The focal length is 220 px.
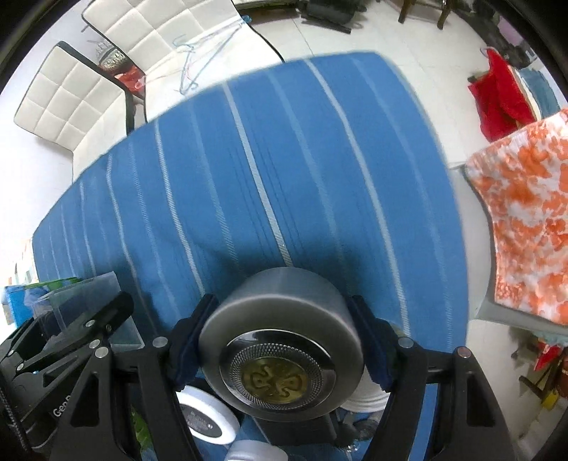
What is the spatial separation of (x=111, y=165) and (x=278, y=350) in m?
0.205

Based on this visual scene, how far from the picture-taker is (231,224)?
0.428ft

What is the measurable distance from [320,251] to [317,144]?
64 millimetres

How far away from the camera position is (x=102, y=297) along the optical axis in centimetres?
15.3

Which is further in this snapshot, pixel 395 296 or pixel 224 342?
pixel 395 296

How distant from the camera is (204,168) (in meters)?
0.131

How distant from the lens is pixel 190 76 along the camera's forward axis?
432 mm

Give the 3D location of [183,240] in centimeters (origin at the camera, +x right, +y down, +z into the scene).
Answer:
(-6.9, 0.0, 13.6)

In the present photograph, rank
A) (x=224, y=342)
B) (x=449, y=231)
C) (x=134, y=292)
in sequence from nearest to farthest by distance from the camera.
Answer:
(x=224, y=342), (x=449, y=231), (x=134, y=292)

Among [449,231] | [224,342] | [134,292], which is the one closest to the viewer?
[224,342]

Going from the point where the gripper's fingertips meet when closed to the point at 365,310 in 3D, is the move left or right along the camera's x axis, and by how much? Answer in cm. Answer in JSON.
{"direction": "right", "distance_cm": 3.5}

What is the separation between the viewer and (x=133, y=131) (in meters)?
0.140

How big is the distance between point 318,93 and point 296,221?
0.087m

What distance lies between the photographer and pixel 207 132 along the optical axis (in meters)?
0.130

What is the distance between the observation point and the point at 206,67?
0.425 metres

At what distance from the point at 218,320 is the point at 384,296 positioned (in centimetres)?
9.8

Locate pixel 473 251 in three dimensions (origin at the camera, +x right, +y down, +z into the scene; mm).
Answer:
(149, 9, 126)

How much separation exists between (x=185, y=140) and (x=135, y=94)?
727 millimetres

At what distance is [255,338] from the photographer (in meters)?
0.070

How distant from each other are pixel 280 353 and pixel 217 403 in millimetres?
123

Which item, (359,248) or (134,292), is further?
(134,292)

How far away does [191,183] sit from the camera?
13.3 centimetres

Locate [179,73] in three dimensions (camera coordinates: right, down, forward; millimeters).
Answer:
(-305, -482, 438)

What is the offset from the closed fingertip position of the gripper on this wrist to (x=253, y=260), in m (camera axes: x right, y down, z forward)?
(-0.020, -0.024, 0.001)

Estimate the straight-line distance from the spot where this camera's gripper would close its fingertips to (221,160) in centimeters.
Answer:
9.7

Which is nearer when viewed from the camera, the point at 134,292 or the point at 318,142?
the point at 318,142

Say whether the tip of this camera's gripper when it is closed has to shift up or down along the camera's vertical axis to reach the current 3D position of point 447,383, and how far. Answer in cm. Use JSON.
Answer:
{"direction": "down", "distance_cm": 1.8}
